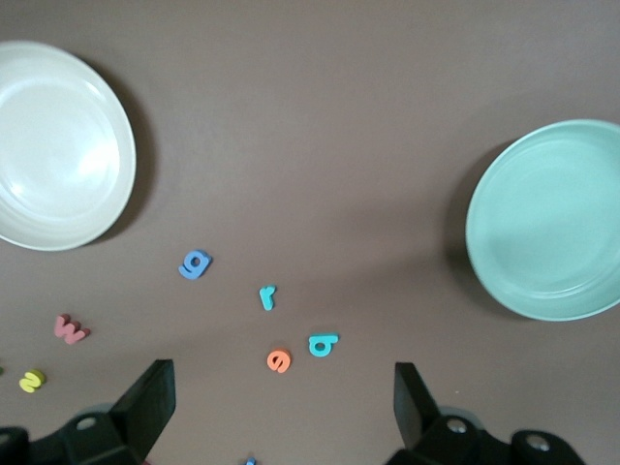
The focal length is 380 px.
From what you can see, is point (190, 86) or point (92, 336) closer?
point (190, 86)

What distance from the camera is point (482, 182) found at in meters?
0.36

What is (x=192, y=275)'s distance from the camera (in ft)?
1.32

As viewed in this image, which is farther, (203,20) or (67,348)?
(67,348)

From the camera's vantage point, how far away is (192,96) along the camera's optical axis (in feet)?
1.24

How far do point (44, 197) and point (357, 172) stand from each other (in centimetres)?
32.7

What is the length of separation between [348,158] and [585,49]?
0.25 m

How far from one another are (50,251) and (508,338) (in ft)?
1.69

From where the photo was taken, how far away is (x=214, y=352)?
16.80 inches

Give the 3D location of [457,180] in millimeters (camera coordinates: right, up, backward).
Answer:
(148, 54, -381)

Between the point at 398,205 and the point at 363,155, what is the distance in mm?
63

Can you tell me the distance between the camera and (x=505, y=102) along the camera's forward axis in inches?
14.44

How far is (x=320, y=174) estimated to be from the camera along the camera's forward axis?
0.39m

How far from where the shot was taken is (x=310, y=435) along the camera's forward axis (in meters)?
0.44

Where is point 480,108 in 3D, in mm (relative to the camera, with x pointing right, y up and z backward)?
(166, 125, -369)

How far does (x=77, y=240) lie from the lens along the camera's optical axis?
0.39 meters

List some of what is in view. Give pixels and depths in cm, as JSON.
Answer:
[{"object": "green plate", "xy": [551, 220], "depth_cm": 38.1}]
